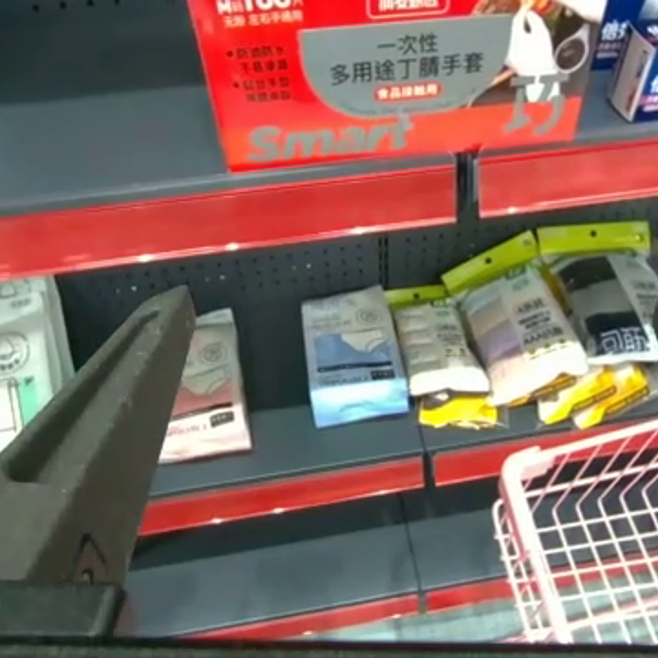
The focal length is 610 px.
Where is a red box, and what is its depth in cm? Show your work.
Position in the image: (350, 79)
Opposite edges: (209, 84), (585, 84)
Size in pixels = 585 - 209 = 376 px
True size ≈ 22.5 cm
Distance = focal length · true size / size in pixels = 610 · 22.5 / 376 = 36.5 cm
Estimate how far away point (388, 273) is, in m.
0.846
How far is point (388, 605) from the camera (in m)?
1.008
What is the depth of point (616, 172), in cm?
41.7
